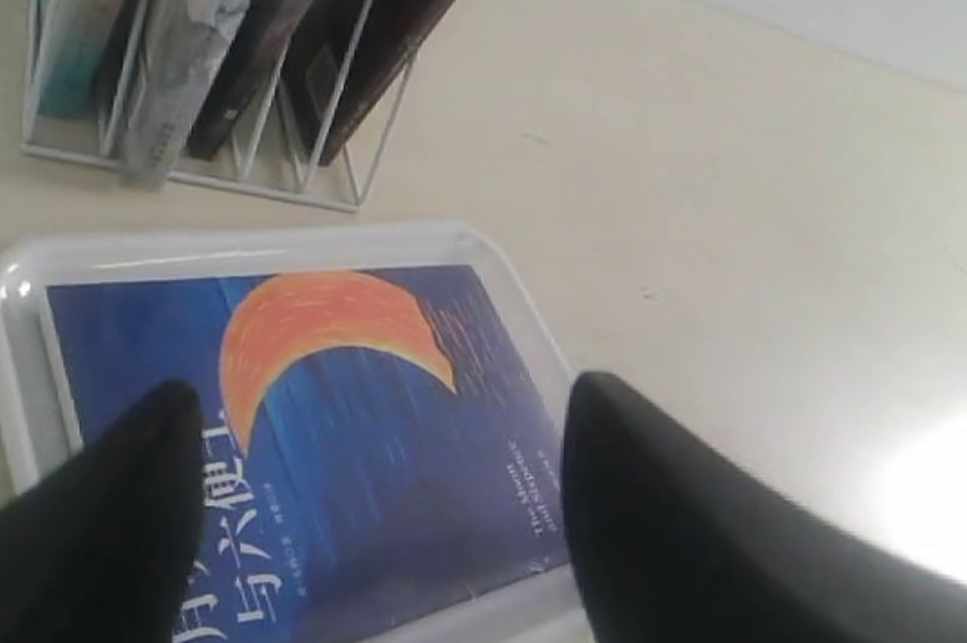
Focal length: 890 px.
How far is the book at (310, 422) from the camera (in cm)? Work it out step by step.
Physical span ≈ 14.9 cm
Edges: (266, 275), (376, 638)
Apparent span = sqrt((376 - 266)^2 + (638 - 275)^2) = 379 px
Depth = focal length * physical span / apparent span = 890 * 14.9 / 379 = 35.0 cm
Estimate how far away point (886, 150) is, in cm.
89.9
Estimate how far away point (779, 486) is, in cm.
48.1
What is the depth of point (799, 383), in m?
0.55
